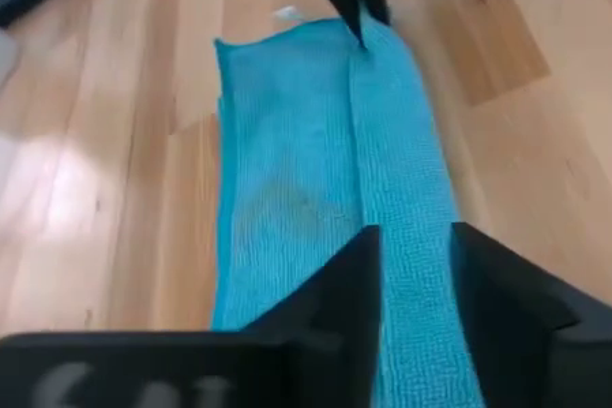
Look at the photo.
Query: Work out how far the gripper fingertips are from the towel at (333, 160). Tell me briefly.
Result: 103 mm away.
